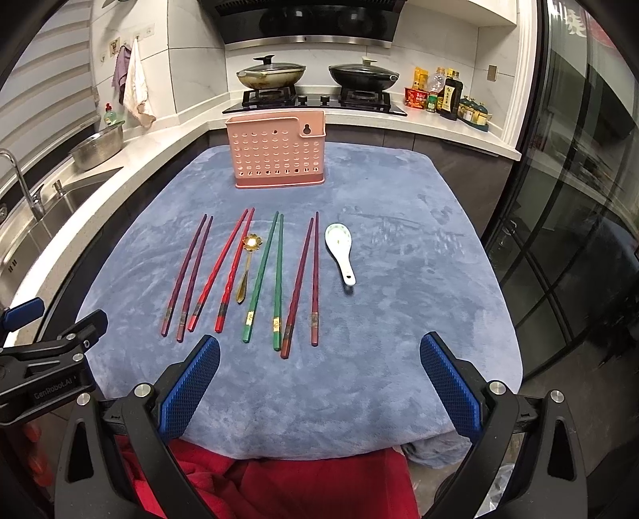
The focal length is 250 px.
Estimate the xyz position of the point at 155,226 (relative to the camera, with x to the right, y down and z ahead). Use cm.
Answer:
(-32.5, -8.3, 40.1)

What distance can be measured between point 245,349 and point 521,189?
1.323 meters

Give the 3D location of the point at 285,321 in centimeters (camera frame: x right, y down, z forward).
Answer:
(-4.1, 6.1, 27.9)

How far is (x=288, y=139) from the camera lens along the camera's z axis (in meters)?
0.405

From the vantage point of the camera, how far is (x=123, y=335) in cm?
25.0

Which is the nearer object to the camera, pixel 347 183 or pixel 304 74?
pixel 347 183

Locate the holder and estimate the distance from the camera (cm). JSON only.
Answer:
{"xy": [276, 150], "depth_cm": 42.0}

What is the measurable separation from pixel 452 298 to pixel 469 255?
4.26 inches

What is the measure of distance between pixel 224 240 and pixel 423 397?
34.9 centimetres

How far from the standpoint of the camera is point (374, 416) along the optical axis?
205 millimetres

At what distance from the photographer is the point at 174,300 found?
0.291 m

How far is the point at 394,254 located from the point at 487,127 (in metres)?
1.146

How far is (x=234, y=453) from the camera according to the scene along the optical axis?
17.5 cm

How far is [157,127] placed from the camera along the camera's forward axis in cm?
73.3

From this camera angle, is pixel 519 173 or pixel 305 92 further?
pixel 305 92

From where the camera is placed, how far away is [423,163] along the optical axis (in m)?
0.594

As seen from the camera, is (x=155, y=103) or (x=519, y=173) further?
(x=519, y=173)

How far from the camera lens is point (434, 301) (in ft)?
0.978
